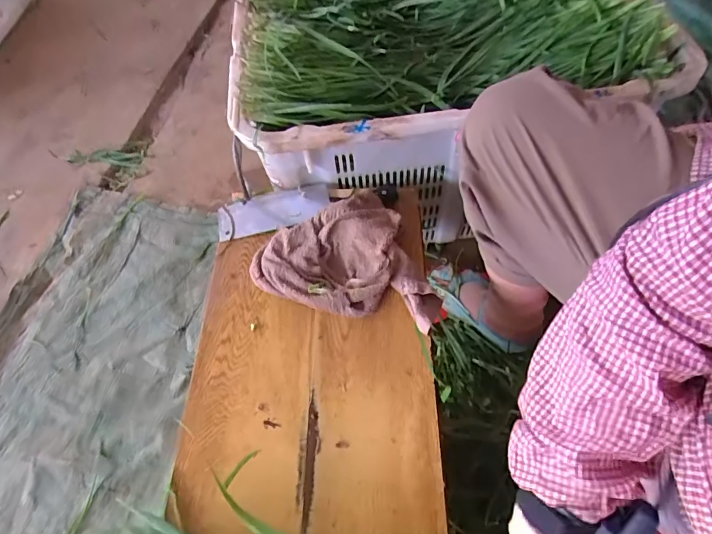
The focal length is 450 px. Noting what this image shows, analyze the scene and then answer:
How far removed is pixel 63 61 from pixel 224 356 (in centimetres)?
143.4

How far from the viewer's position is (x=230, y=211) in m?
0.716

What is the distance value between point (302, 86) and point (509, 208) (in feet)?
1.220

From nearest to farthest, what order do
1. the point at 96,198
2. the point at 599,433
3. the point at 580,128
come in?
1. the point at 599,433
2. the point at 580,128
3. the point at 96,198

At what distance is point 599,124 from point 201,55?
1404mm

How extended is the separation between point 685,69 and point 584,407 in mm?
562

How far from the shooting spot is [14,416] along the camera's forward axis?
0.814 metres

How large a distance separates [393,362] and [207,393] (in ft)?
0.757

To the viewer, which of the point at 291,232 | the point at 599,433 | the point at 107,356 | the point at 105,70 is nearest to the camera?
the point at 599,433

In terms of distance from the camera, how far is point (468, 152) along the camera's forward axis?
1.575 feet

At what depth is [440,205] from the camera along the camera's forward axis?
0.804m

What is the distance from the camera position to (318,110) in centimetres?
65.1

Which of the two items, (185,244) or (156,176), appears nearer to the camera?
(185,244)

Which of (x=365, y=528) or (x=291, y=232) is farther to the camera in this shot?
(x=291, y=232)

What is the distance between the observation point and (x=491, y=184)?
0.475 m

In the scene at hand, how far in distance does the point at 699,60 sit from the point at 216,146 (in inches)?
37.96

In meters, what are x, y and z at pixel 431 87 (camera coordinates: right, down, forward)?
(0.118, -0.282, 0.713)

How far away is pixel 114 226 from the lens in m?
1.045

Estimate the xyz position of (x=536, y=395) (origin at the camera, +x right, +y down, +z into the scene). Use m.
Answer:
(0.150, 0.106, 0.377)

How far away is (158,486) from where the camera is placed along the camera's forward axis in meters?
0.703

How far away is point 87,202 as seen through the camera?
3.592 ft

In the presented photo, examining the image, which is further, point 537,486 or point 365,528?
point 365,528

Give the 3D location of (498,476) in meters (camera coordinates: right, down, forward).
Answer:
(0.193, 0.284, 0.614)
